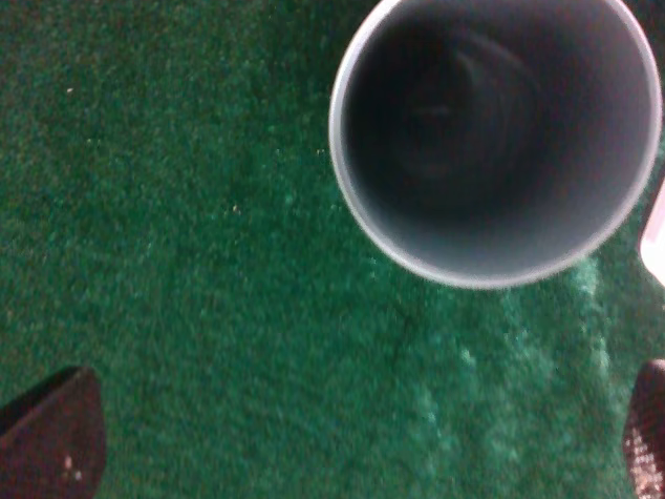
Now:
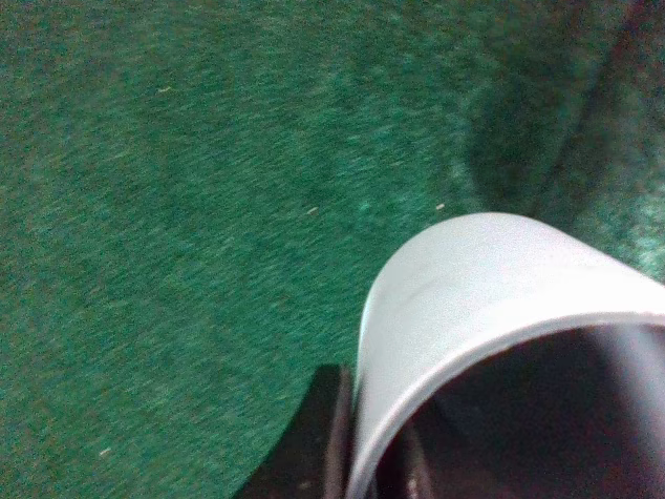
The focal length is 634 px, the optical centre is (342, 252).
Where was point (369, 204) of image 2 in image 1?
[292, 199]
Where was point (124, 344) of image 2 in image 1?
[45, 367]
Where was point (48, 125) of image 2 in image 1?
out of view
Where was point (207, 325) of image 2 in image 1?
[133, 340]
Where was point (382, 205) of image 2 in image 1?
[306, 198]
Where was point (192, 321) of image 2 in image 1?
[116, 338]
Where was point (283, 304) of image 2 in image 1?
[212, 310]
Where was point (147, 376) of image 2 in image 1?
hidden
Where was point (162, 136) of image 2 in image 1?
[67, 141]
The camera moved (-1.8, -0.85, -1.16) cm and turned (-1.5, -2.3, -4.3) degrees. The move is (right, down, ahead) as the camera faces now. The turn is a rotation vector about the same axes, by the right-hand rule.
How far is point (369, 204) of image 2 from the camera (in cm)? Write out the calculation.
In image 1: (292, 199)
Lens distortion: small
Corrected for the turn = (292, 199) rotated by (1.5, 2.3, 4.3) degrees = (322, 180)
Shift in x = 322 - 369 = -47 px
Pixels from centre = 322 - 342 = -20 px
Depth = (focal length × move right - pixels from centre × move ahead) / shift = (634 × (-1.8) - (-20) × (-1.16)) / (-47) = (-1141.2 - 23.2) / (-47) = -1164.4 / (-47) = 24.8 cm
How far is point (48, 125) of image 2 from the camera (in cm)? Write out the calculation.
In image 1: out of view, so can't triangulate
Depth ≈ 26.0 cm
